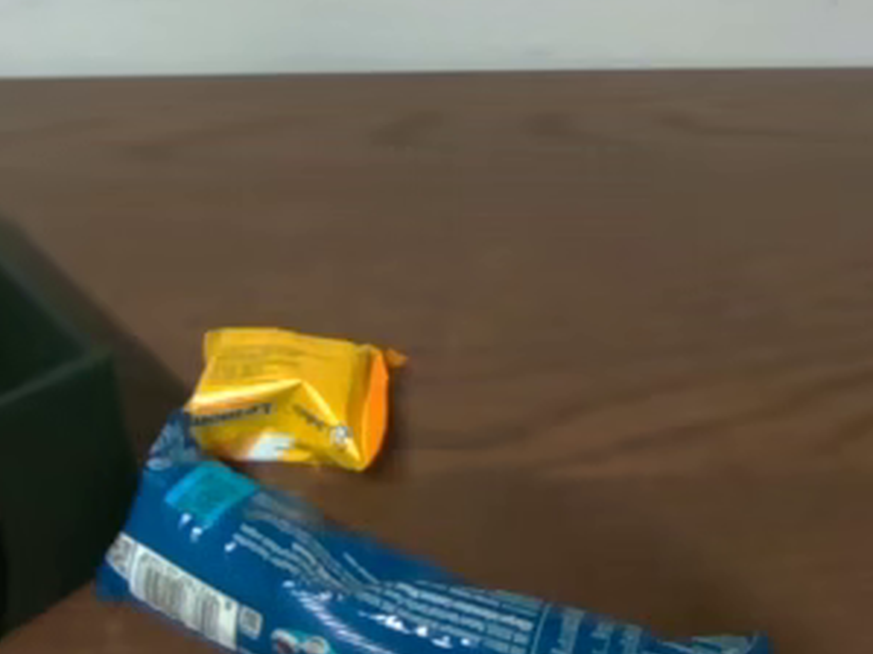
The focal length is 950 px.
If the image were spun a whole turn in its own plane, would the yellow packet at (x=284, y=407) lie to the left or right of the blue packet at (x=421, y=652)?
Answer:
left
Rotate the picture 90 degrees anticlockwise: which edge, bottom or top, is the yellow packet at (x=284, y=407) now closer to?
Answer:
bottom
